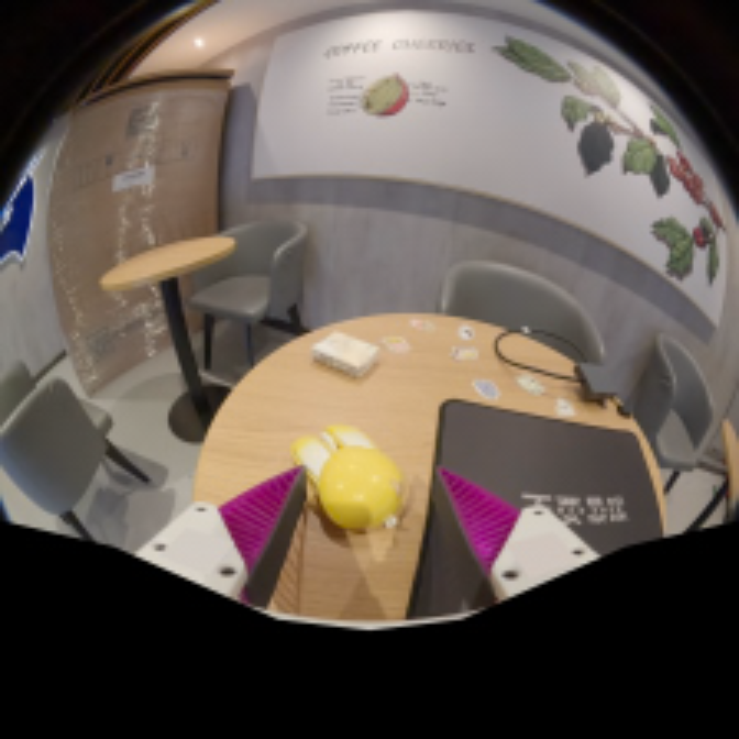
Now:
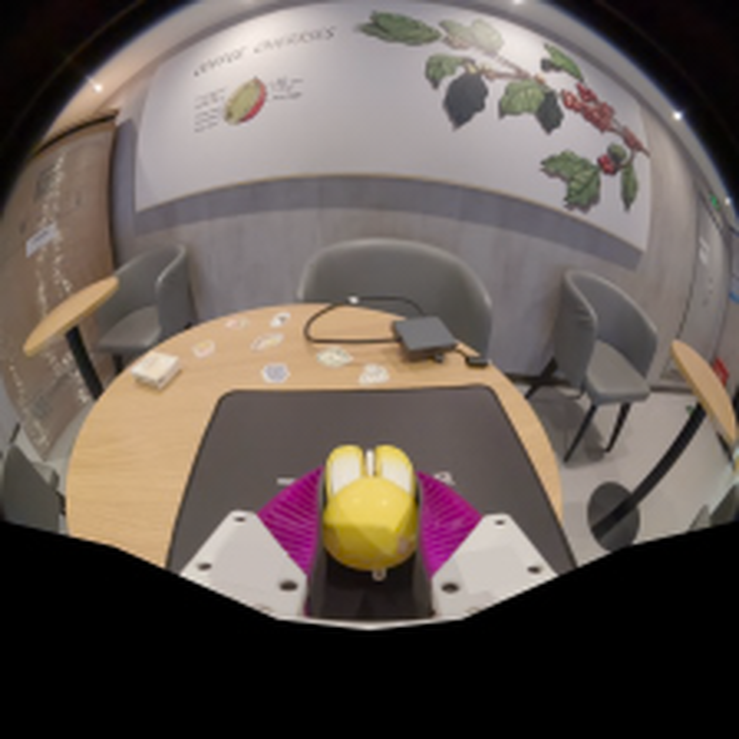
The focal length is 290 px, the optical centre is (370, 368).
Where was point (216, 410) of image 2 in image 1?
[440, 417]
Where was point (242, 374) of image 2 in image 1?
[453, 382]
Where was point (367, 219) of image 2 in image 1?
[498, 243]
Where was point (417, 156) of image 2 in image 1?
[551, 194]
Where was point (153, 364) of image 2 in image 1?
[348, 348]
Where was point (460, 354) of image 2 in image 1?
[612, 402]
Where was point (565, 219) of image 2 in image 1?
[664, 283]
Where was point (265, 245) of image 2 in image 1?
[391, 245]
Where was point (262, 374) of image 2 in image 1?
[474, 387]
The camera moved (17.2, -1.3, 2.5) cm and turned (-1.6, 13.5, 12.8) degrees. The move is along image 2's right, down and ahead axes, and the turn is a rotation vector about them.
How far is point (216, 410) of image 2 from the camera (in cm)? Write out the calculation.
Match in image 1: (440, 417)
Lens distortion: too large to triangulate
Estimated depth ≈ 26.6 cm
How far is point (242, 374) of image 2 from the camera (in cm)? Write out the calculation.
Match in image 1: (453, 382)
Lens distortion: too large to triangulate
Estimated depth ≈ 32.2 cm
